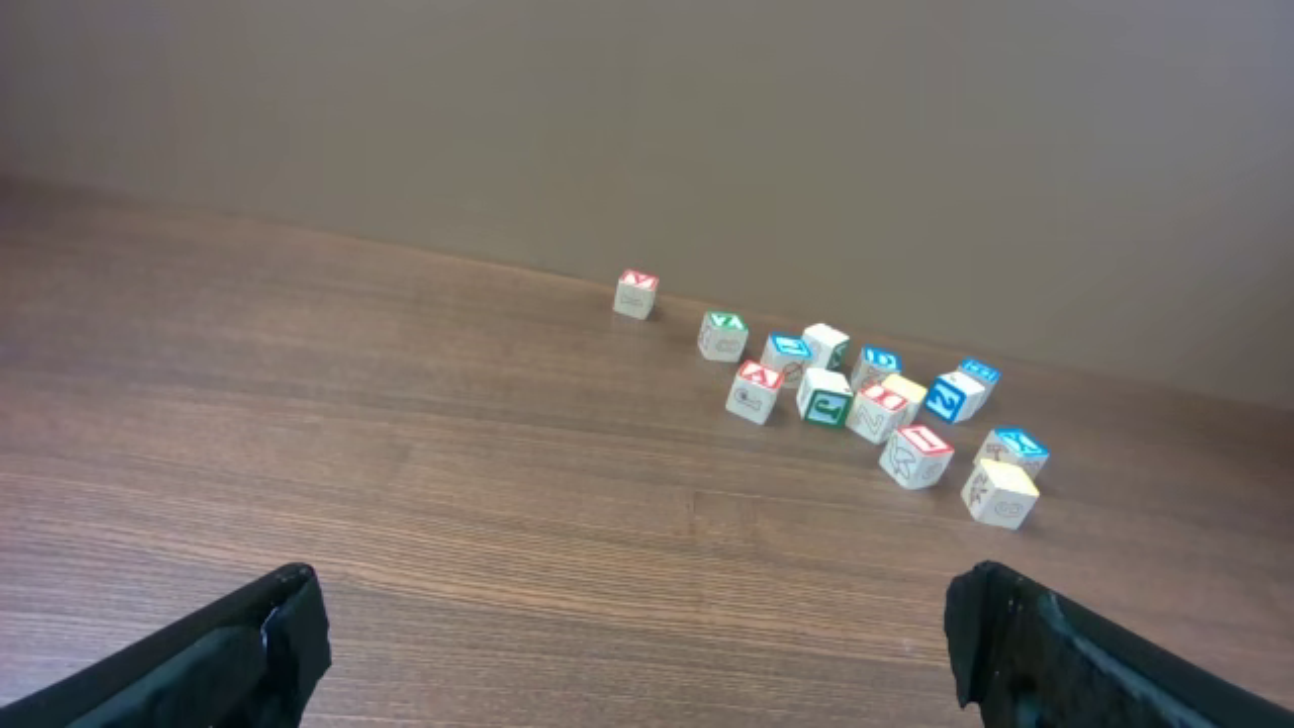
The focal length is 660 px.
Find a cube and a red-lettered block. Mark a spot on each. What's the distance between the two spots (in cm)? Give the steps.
Cube: at (918, 453), depth: about 42.7 cm
Red-lettered block: at (757, 383), depth: about 45.9 cm
Gap in the image plane: about 11.0 cm
Depth gap = 45.9 - 42.7 = 3.2 cm
Distance = sqrt(gap in the image plane^2 + depth gap^2) = sqrt(11.0^2 + 3.2^2) = 11.5 cm
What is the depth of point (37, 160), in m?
0.566
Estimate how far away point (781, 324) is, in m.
0.627
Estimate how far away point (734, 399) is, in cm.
46.7
